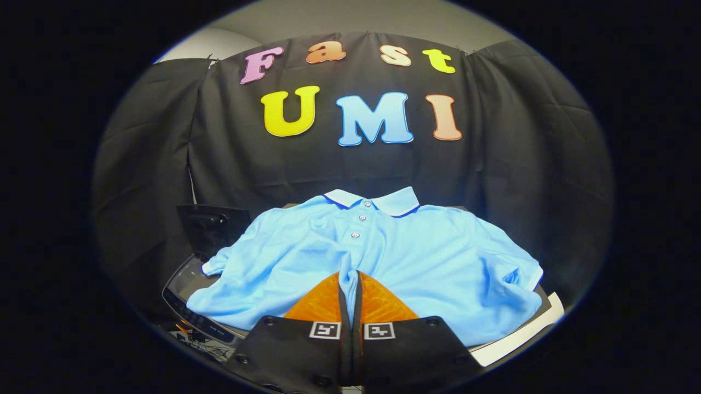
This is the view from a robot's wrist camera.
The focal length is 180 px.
Looking at this photo, what's the depth of the surface at column 418, row 149? In m, please. Just the number. -> 0.798
Determine whether the lid at column 210, row 227 or the surface at column 482, row 139 is closer to the camera. -> lid at column 210, row 227
Quick one: depth of the surface at column 301, row 126? In m, please. Just the number. -> 0.786
How far does the camera sit from the surface at column 270, row 178? In m, please. Just the number. -> 0.838
Who's farther from the camera here, the surface at column 306, row 80 or the surface at column 443, row 294? -> surface at column 306, row 80
What distance separates the surface at column 461, row 113 from the camera? In m, please. Just the number. -> 0.704
